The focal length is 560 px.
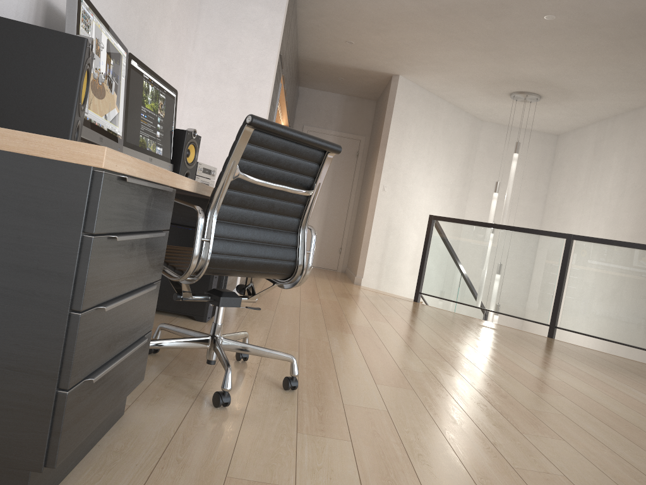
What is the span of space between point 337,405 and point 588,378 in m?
2.23

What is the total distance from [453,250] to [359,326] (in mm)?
2422

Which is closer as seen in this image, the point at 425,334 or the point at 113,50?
the point at 113,50

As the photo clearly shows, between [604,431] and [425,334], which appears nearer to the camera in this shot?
[604,431]

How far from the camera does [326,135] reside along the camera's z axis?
28.3 feet

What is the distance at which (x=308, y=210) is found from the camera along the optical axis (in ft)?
7.32

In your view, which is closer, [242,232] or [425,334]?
[242,232]

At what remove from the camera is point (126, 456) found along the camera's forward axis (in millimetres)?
1444

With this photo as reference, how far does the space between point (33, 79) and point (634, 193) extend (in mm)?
6579

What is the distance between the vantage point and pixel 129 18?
269 centimetres

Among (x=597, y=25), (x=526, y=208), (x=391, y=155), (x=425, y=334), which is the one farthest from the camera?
(x=526, y=208)

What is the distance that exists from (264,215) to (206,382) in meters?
0.68

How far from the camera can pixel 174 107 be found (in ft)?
10.4

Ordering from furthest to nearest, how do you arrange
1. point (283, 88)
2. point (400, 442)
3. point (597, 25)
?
point (283, 88), point (597, 25), point (400, 442)

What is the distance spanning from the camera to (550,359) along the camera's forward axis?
4.10 m

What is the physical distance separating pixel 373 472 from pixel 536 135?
8.16m

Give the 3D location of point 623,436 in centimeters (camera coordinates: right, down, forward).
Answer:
(131, 84, 244)

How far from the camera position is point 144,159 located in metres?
2.77

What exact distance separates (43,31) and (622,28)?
461 centimetres

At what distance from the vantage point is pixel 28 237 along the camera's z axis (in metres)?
1.07

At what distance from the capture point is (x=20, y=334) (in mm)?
1072

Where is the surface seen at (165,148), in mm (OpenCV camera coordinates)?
(-862, -516, 3070)

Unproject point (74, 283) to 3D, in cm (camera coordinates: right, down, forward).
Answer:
(-48, 8, 108)
